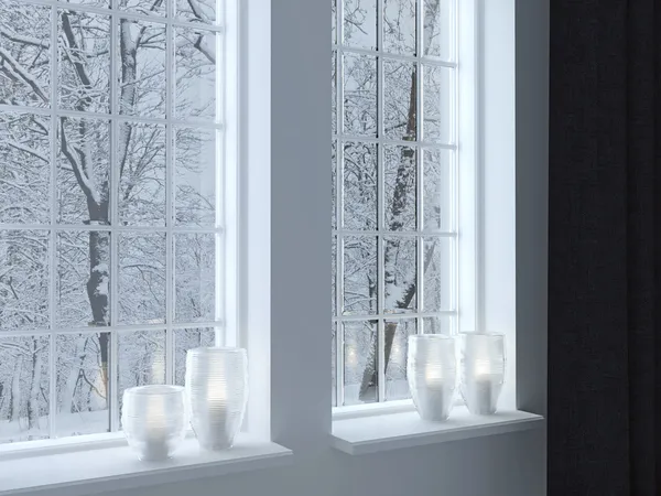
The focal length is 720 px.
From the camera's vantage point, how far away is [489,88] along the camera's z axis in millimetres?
2809

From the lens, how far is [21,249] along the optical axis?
81.0 inches

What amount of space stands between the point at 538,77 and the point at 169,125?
1.42m

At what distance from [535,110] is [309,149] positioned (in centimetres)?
101

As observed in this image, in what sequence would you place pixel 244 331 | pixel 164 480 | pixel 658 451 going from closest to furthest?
pixel 164 480, pixel 244 331, pixel 658 451

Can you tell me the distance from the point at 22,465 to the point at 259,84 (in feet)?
4.24

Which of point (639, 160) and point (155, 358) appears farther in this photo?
point (639, 160)

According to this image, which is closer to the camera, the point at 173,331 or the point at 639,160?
the point at 173,331

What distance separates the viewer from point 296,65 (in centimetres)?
224

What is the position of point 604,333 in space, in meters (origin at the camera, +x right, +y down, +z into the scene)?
(0.99, 0.31, 2.60)

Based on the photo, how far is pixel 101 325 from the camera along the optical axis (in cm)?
216

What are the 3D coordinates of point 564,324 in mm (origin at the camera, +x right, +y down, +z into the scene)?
(843, 276, 2594)

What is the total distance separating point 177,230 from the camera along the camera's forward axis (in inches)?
89.1

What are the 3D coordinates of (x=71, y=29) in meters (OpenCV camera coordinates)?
(-0.77, -0.65, 2.14)

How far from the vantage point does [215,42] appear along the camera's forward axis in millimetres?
2355

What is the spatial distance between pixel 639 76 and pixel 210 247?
5.56 ft

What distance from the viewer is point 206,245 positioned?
2336 millimetres

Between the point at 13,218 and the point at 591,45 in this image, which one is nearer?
the point at 13,218

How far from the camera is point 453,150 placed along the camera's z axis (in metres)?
2.87

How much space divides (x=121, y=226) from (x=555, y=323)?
154 centimetres

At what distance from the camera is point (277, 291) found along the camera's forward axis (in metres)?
2.19

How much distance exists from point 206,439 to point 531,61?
5.96 ft

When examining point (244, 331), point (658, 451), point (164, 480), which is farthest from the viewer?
point (658, 451)
